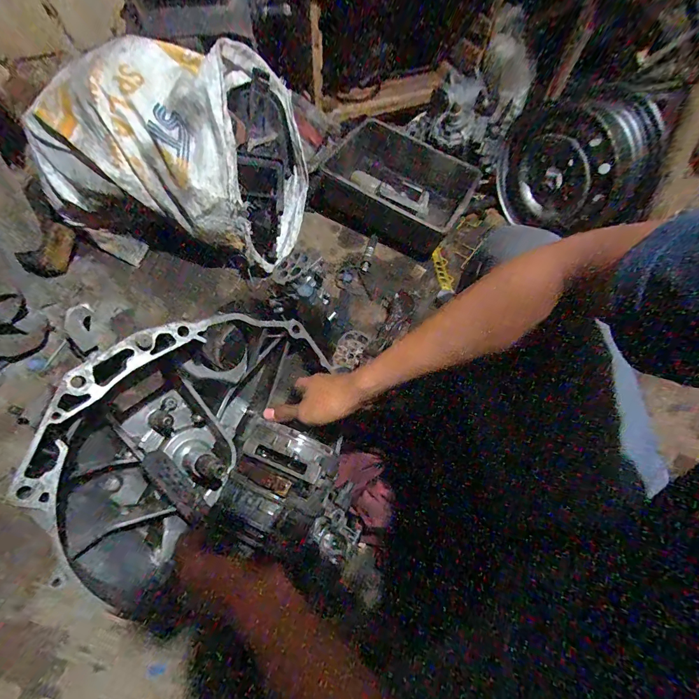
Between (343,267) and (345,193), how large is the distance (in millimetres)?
224

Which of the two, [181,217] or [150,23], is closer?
[181,217]

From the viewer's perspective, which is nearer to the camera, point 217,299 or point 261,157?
point 261,157

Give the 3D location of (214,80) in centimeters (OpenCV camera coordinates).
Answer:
(-25.8, -51.3, 68.6)

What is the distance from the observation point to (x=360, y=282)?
0.977 meters

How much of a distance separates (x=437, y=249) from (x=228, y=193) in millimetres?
565

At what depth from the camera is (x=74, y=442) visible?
0.428 metres

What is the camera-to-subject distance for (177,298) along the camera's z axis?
0.946 meters

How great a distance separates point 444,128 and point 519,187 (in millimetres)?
275

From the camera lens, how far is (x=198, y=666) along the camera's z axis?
0.335m

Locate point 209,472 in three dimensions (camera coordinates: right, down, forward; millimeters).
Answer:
(-175, 154, 448)

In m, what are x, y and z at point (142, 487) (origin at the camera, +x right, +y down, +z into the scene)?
(-0.278, 0.185, 0.482)

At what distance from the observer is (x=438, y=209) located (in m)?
1.021

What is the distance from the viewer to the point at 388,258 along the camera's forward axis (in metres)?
1.004

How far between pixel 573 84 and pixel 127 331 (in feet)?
3.296

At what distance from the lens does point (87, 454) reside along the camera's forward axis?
43.6 centimetres

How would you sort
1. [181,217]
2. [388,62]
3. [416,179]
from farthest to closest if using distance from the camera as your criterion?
[416,179] > [388,62] > [181,217]

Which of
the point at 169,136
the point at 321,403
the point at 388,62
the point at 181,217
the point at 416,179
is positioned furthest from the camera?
the point at 416,179

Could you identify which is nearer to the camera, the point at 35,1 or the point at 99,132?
the point at 99,132

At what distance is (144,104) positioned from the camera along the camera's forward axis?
74.1 cm

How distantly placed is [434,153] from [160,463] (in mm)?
1003

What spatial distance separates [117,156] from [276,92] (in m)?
0.384

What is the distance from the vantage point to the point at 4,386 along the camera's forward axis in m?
0.806
